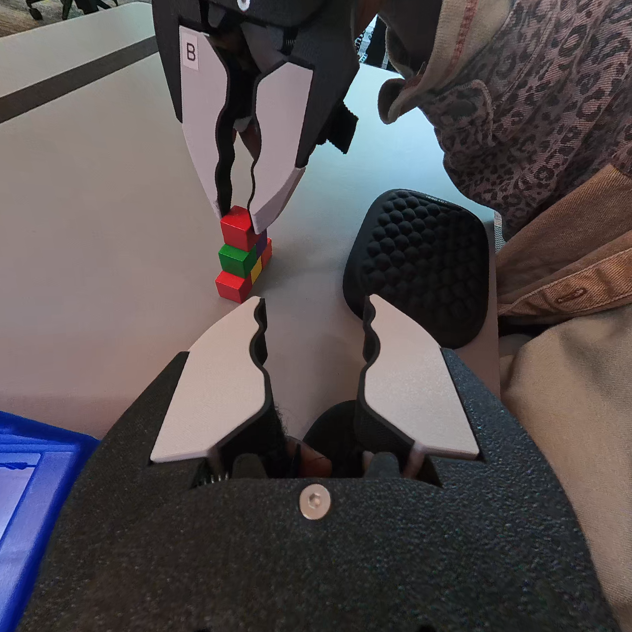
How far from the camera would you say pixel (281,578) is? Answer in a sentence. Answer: The photo places pixel (281,578) at a depth of 4.1 centimeters.
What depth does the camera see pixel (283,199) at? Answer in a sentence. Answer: The photo places pixel (283,199) at a depth of 16.1 centimeters.
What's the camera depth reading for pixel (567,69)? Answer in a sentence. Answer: Pixel (567,69) appears at a camera distance of 17.3 centimeters.
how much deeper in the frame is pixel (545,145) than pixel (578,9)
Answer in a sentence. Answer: The camera's distance to pixel (545,145) is greater than its distance to pixel (578,9) by 4.9 centimeters.
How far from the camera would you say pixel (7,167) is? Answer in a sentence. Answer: Relative to the camera, pixel (7,167) sits at a depth of 26.3 centimeters.
